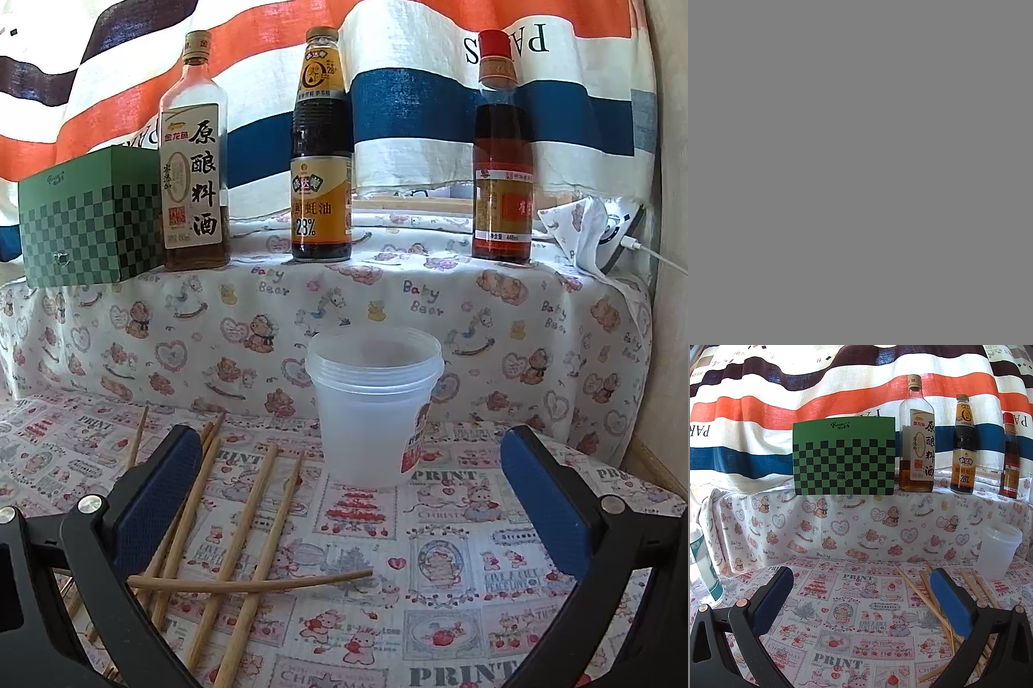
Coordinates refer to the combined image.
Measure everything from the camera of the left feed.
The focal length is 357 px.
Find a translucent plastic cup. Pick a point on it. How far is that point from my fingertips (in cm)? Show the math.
Where the fingertips would meet: at (356, 422), depth ≈ 12.9 cm
Translucent plastic cup: at (374, 406), depth ≈ 21.8 cm
Ahead = object depth - fingertip depth = 21.8 - 12.9 = 8.9 cm
Right of the fingertips ≈ 1.2 cm
Down from the fingertips ≈ 1.5 cm
Total distance = sqrt(ahead^2 + right^2 + down^2) = sqrt(8.9^2 + 1.2^2 + 1.5^2) = 9.1 cm
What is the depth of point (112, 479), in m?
0.23
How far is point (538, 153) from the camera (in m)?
0.29
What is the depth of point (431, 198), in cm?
43.6
